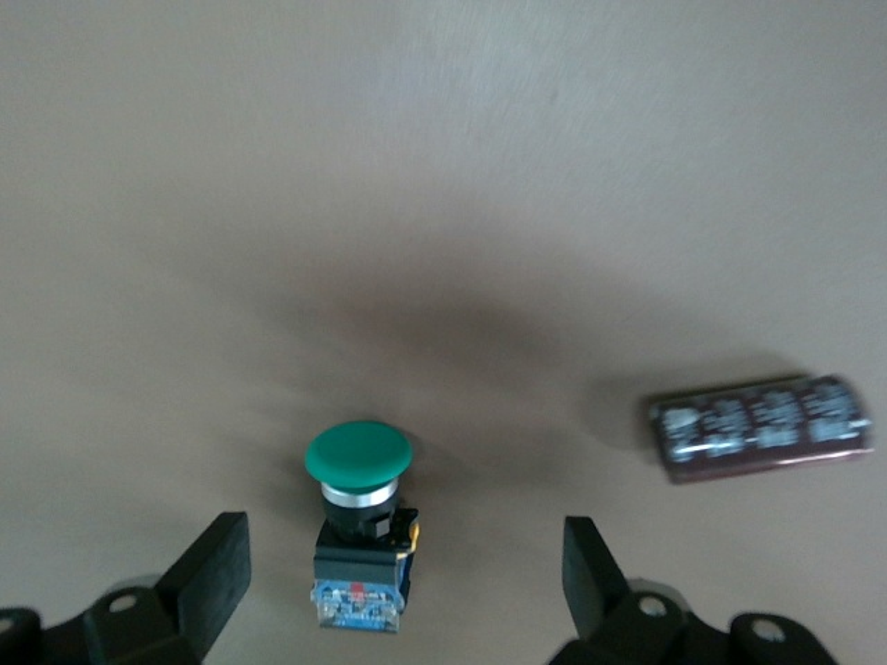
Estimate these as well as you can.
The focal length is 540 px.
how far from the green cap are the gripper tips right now approx. 4.0 cm
